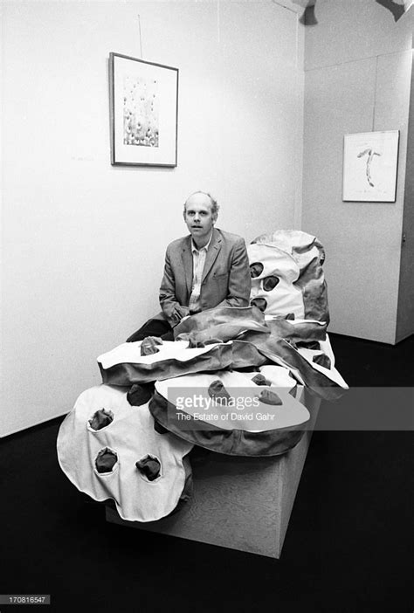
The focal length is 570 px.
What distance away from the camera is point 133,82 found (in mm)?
3172

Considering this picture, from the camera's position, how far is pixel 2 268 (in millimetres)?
2723

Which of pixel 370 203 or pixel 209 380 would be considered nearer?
pixel 209 380

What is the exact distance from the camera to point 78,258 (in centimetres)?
309

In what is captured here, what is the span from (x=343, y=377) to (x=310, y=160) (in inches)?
76.7

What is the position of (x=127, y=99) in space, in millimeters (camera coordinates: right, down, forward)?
(-448, -1158, 3168)

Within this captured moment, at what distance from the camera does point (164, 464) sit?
1883mm

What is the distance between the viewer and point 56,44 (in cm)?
281

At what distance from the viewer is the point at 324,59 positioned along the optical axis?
447 centimetres

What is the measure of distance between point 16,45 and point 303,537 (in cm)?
248

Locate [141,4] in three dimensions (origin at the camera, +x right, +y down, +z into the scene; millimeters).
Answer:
(-374, -1709, 3201)

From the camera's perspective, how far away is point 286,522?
209cm

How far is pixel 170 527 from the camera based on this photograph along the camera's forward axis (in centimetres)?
207

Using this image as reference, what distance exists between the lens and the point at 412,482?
2.46 m

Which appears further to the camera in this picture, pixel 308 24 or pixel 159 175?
pixel 308 24

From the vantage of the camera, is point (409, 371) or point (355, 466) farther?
point (409, 371)

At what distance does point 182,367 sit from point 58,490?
88cm

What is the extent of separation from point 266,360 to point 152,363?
1.58 ft

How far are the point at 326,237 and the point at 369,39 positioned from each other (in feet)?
4.96

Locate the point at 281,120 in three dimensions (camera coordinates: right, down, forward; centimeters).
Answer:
(59, -146, 444)

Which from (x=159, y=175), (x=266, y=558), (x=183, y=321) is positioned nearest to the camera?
(x=266, y=558)

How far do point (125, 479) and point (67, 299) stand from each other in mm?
1427

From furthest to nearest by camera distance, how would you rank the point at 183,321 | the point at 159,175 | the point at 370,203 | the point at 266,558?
the point at 370,203, the point at 159,175, the point at 183,321, the point at 266,558
